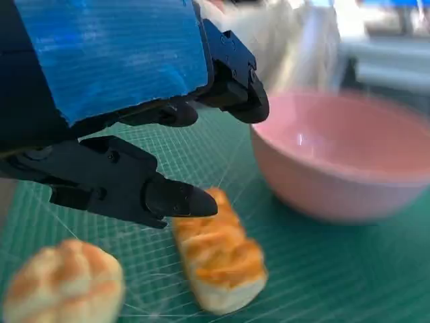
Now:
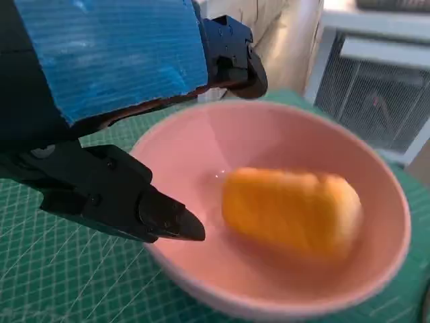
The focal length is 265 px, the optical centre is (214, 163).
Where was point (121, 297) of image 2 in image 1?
hidden
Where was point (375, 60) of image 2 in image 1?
[388, 83]
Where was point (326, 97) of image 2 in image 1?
hidden
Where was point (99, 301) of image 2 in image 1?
hidden
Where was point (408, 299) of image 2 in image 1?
out of view
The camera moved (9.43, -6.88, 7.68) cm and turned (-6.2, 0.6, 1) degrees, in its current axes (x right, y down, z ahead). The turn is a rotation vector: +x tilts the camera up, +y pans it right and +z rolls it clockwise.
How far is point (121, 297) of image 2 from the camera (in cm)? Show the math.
In image 1: hidden, so can't triangulate
Estimated depth ≈ 21.6 cm
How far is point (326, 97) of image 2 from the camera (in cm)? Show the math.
In image 1: hidden, so can't triangulate
Estimated depth ≈ 87.8 cm
